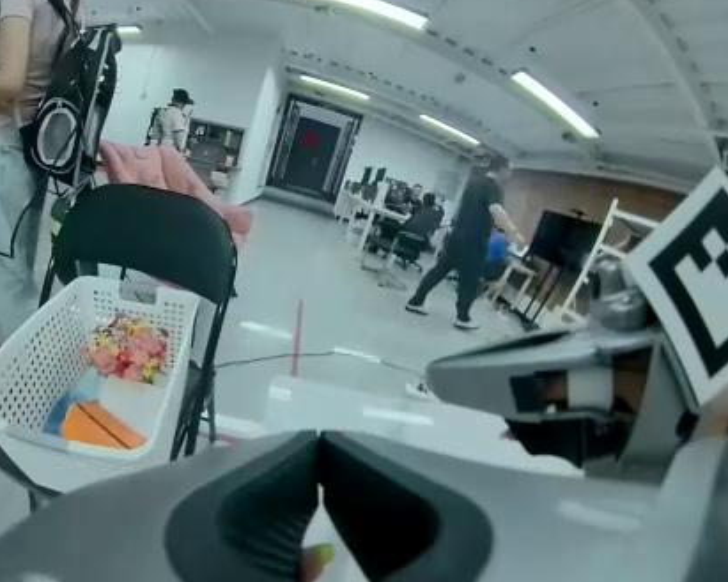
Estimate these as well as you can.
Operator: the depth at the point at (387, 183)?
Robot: 3.307 metres
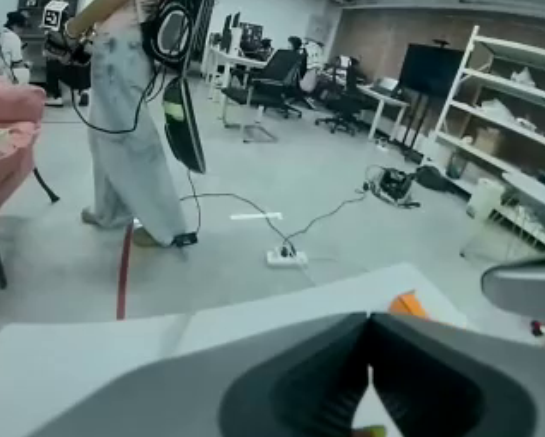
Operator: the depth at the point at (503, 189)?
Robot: 1.748 metres
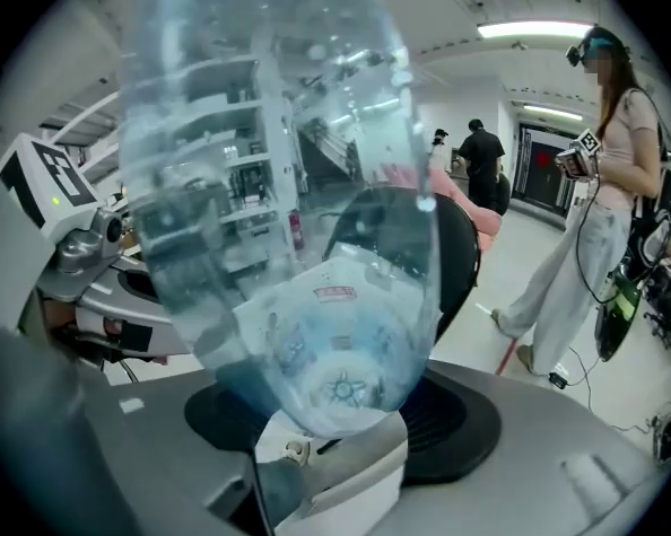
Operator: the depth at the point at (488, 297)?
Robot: 1.043 metres
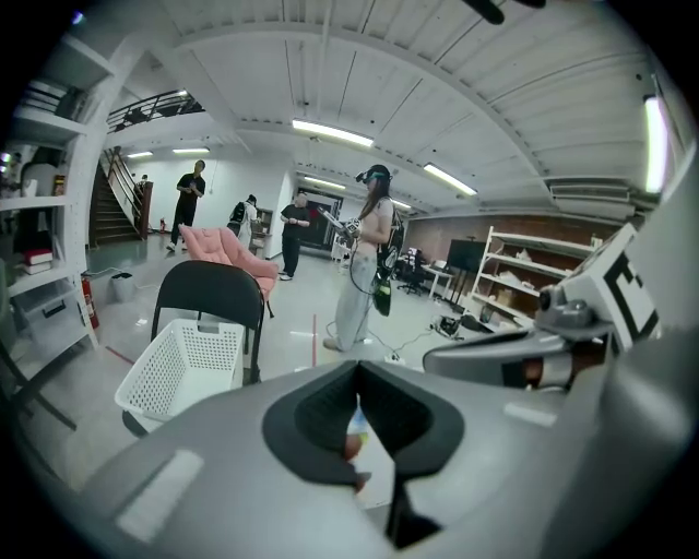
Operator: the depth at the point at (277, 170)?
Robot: 3.414 metres
